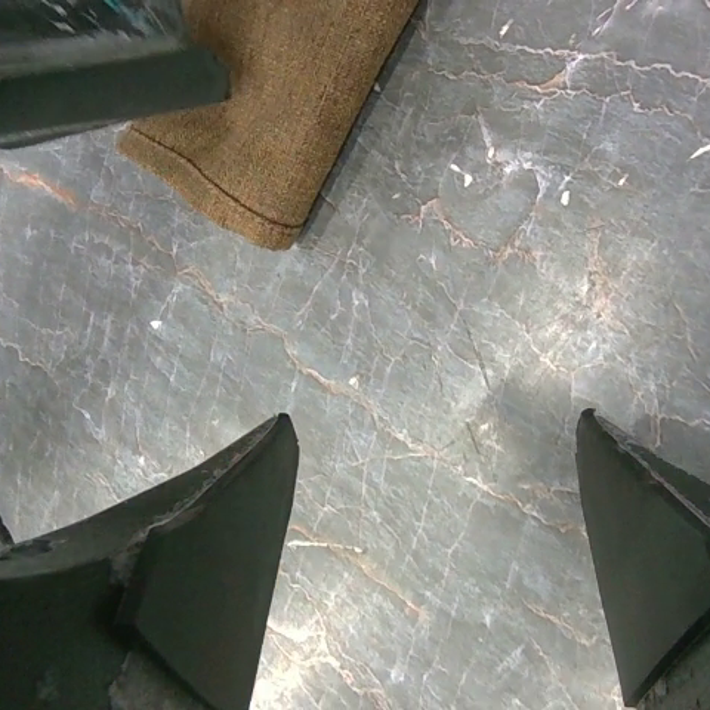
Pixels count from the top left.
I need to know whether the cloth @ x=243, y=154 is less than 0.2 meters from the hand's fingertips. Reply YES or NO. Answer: YES
